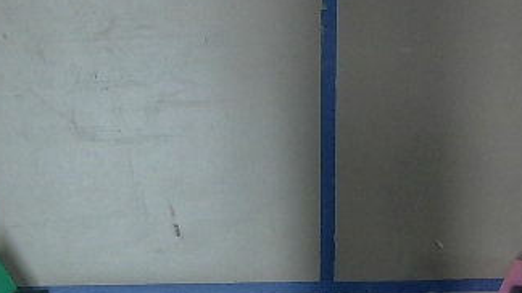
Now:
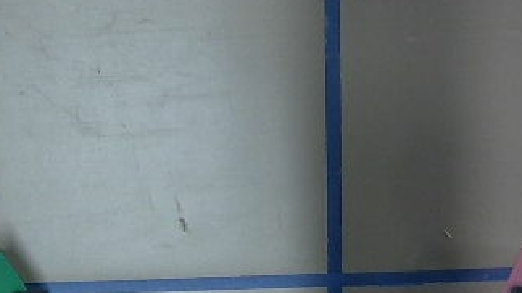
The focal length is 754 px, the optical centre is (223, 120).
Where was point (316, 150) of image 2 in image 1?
[310, 158]
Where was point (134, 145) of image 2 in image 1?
[129, 150]
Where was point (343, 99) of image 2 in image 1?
[339, 108]
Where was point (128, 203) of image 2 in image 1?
[122, 208]
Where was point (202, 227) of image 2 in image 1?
[195, 233]
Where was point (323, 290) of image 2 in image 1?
out of view
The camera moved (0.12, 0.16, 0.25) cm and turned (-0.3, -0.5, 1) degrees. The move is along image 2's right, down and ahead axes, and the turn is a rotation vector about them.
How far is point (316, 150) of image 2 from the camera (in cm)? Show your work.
Match in image 1: (310, 158)
Lens distortion: small
Without the rotation = (310, 158) rotated by (0.3, 0.5, -1) degrees = (317, 152)
Disparity in y = 152 - 150 = 2 px, too small to triangulate
Depth by eye ~ 49.6 cm
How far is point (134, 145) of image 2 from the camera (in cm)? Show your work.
Match in image 1: (129, 150)
Lens distortion: small
Without the rotation = (129, 150) rotated by (0.3, 0.5, -1) degrees = (136, 148)
Disparity in y = 148 - 145 = 3 px, too small to triangulate
Depth by eye ~ 50.0 cm
